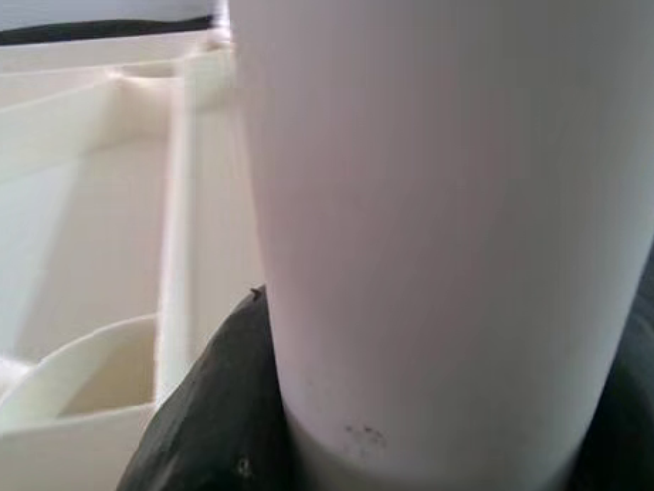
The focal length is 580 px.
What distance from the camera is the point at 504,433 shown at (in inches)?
2.14

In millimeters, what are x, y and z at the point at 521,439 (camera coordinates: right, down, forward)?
(19, 19, 55)

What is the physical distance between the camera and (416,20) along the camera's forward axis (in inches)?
1.79

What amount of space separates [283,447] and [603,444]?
3.4 centimetres

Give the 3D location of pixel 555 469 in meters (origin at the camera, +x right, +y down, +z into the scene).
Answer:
(0.024, 0.024, 0.059)

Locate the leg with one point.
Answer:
(453, 192)

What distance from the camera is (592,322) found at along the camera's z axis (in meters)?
0.051

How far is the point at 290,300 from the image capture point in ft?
0.186

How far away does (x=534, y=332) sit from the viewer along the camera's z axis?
0.165ft

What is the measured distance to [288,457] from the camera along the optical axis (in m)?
0.065

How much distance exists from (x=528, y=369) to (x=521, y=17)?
3.1cm

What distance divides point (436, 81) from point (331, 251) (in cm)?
1.7

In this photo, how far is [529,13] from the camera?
0.043 metres

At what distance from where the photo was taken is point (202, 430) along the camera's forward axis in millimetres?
59
